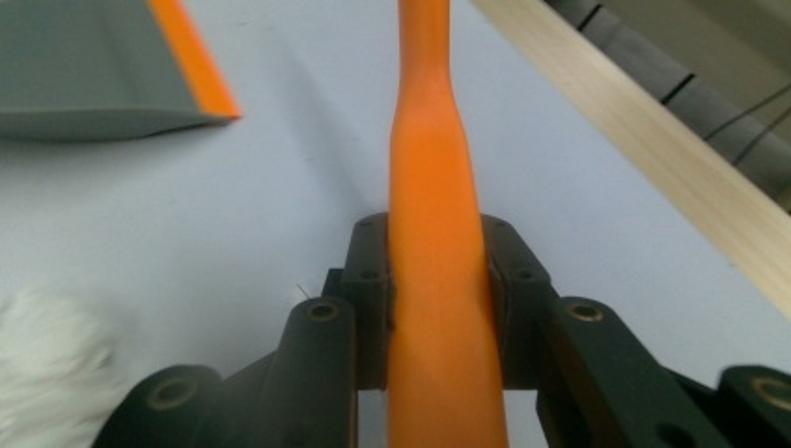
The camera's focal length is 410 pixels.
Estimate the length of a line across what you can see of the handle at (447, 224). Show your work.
Physical size ~ 2.1 cm
Edge pixels: (388, 224), (482, 224)
Apparent size = 482 - 388 = 94 px
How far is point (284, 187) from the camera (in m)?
0.17
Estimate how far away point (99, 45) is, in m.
0.20
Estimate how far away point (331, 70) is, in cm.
21.9
